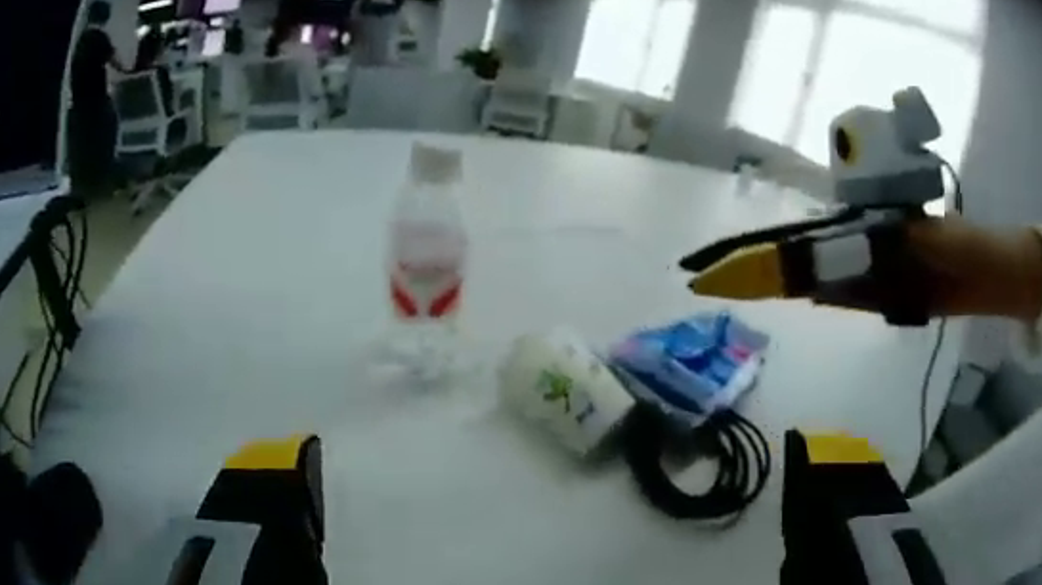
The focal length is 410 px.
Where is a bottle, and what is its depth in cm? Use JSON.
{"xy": [427, 259], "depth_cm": 24.7}
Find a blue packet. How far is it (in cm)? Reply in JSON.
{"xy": [689, 368], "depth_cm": 29.8}
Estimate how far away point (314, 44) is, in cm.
249.2
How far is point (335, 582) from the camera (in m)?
0.147
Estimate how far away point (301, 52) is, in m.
1.860
